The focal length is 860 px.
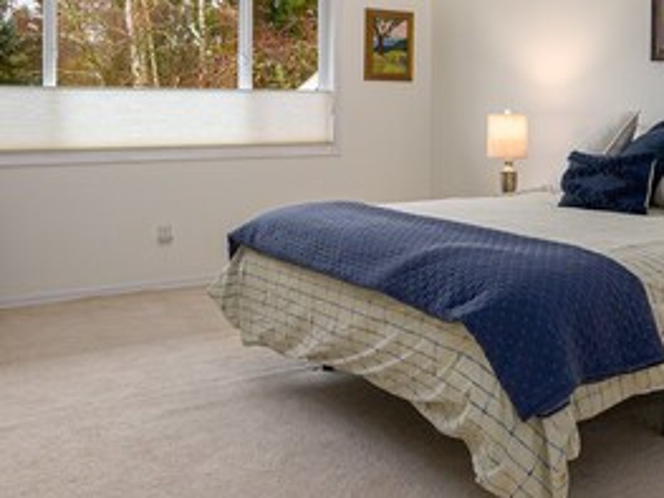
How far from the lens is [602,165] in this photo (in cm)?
370

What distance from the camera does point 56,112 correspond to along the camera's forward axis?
15.3 feet

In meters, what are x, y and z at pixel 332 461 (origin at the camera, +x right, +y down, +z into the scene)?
(0.00, 0.62, 2.73)

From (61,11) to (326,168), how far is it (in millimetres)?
1849

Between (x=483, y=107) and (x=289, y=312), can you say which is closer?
(x=289, y=312)

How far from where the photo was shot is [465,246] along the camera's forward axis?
8.55 feet

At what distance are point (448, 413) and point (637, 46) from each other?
2.73 metres

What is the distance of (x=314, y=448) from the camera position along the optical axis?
282 cm

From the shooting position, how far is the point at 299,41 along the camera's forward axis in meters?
5.38

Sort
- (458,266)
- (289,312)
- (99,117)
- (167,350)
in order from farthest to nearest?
(99,117), (167,350), (289,312), (458,266)

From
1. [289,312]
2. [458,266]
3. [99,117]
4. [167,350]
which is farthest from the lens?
[99,117]

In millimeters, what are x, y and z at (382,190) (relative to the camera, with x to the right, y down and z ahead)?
(340, -401, 5736)

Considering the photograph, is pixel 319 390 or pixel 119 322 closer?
pixel 319 390

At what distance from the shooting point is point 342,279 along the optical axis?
284 centimetres

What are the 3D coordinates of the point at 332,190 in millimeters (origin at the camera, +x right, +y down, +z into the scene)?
(4, -386, 5517)

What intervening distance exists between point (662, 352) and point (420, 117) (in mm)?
3575

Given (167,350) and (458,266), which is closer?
(458,266)

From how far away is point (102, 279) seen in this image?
4855 mm

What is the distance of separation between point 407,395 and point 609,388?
574 mm

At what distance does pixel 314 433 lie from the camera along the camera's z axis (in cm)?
293

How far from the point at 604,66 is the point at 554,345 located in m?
2.79

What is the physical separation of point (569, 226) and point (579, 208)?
0.56 metres

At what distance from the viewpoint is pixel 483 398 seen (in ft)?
7.48
